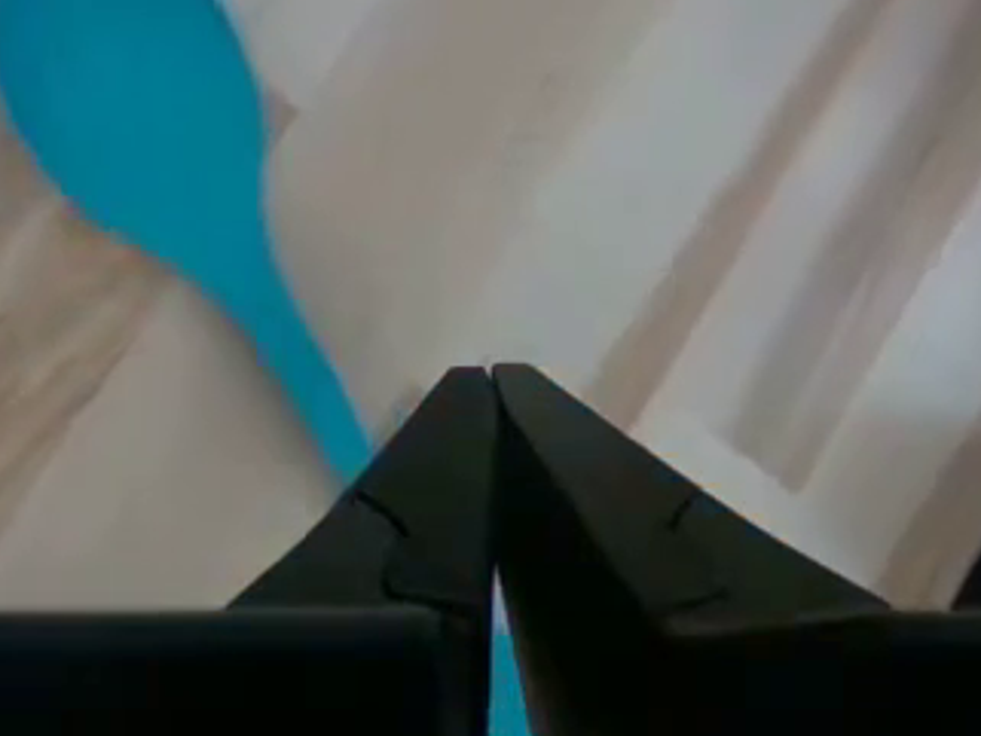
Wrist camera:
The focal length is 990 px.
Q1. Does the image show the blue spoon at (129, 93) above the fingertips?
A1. Yes.

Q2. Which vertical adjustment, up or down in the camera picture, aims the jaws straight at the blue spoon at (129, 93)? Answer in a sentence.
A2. Per the wrist feed, pointing the jaws at the blue spoon at (129, 93) needs a move up.

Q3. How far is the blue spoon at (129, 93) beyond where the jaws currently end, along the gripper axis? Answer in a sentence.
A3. The fingertips would come level with the blue spoon at (129, 93) after a forward move of 54 mm.

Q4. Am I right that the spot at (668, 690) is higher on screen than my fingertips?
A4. No.

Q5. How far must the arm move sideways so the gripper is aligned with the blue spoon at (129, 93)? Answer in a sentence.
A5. Relative to the jaws, the side-to-side position of the blue spoon at (129, 93) is 53 mm left.

